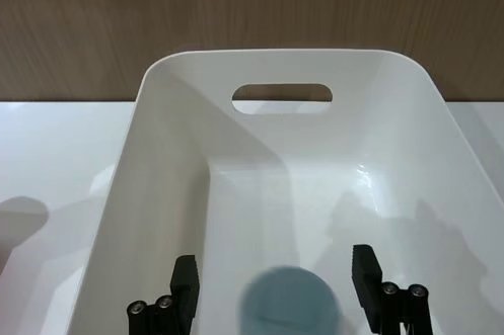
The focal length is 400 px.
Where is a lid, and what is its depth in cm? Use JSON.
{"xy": [287, 309], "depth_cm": 27.7}
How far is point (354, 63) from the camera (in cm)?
30.0
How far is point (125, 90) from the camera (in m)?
0.43
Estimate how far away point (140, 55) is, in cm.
39.9
